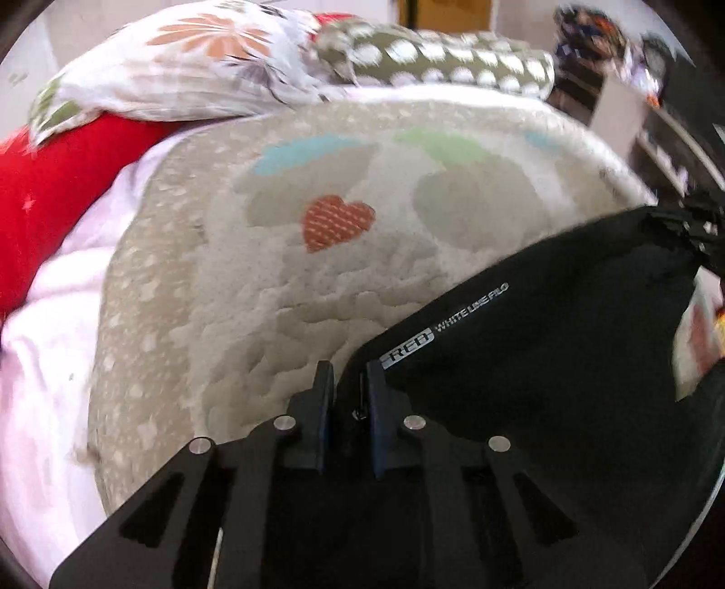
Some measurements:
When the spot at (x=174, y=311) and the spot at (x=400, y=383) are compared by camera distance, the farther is the spot at (x=174, y=311).
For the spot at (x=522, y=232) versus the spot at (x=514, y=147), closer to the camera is the spot at (x=522, y=232).
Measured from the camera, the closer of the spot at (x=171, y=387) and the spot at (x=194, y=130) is the spot at (x=171, y=387).
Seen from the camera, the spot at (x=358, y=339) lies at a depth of 13.9 cm.
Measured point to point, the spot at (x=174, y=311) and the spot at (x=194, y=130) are 28.1 cm apart.
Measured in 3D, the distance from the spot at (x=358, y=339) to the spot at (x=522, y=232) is 14.1 cm.
